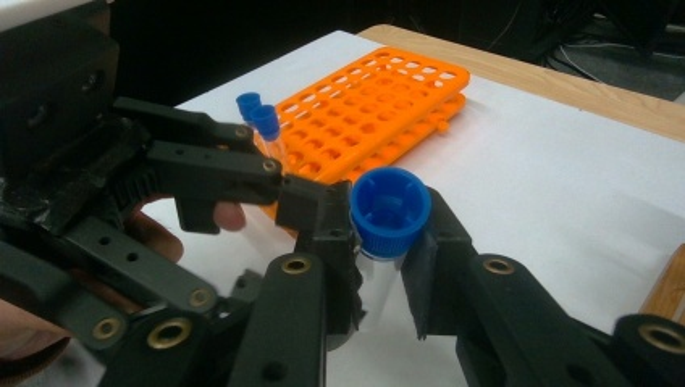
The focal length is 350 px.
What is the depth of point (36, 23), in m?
0.112
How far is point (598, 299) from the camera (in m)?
0.223
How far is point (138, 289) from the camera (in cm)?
9.4
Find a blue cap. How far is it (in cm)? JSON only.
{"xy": [391, 197], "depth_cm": 8.5}
